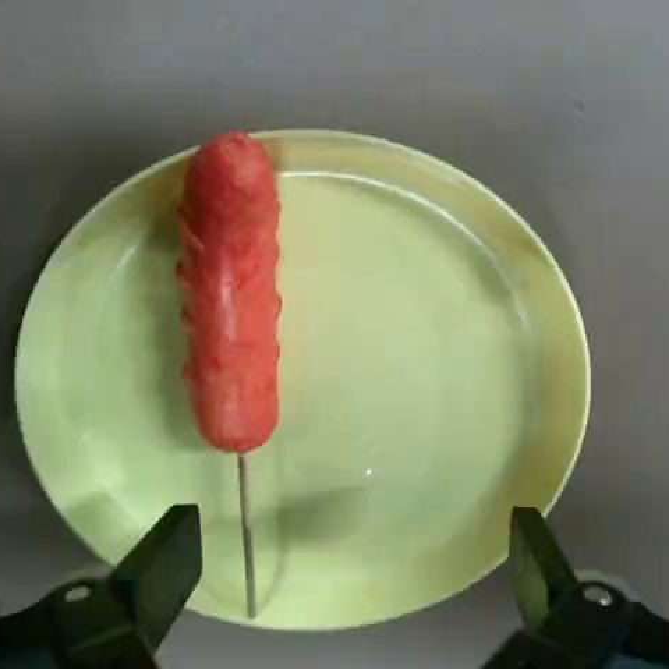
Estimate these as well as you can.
**To bring the sausage to the yellow plate at <399, 418>, should the robot move it toward the left or the right side of the image?
A: left B: right**
B

**If the sausage is your reference, is the yellow plate at <399, 418> up or down in this image?
A: up B: down**
B

